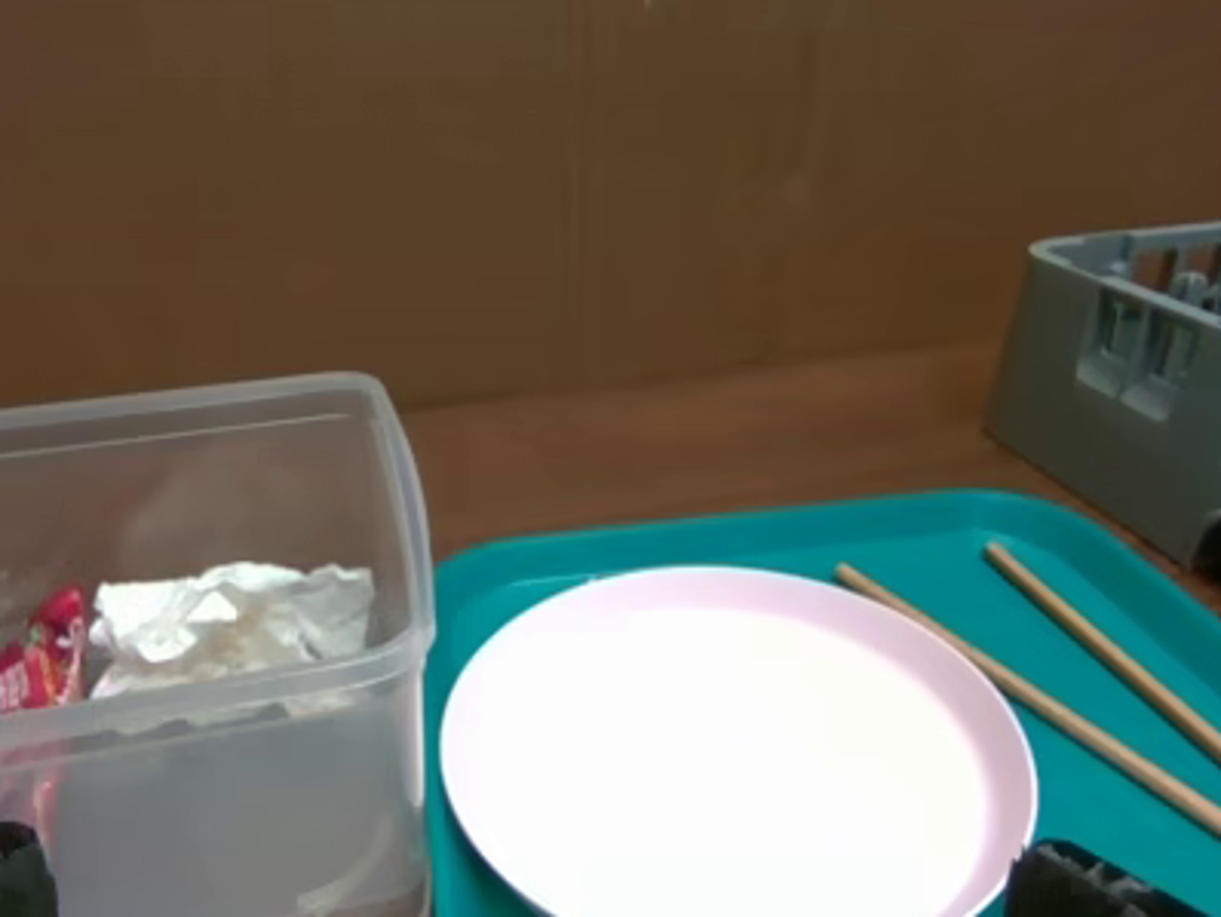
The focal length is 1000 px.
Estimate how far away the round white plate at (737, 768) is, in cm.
31.1
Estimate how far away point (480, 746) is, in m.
0.334
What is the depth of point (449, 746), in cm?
32.4
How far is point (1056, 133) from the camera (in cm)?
62.5
